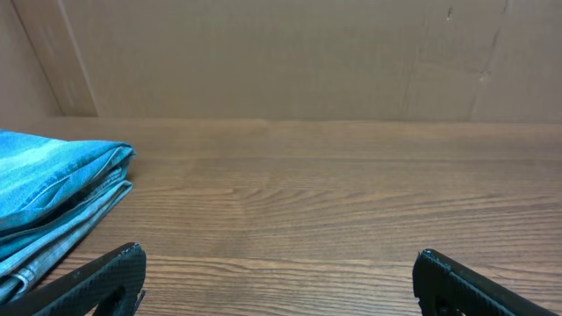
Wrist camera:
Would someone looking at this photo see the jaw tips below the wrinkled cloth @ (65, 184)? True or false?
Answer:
true
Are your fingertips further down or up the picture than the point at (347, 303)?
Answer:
up
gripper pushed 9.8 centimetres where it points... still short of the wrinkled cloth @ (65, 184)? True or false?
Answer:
true
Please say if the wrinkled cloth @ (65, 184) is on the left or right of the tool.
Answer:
left
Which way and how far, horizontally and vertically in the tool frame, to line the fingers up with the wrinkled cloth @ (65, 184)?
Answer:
left 22.3 centimetres and down 7.9 centimetres
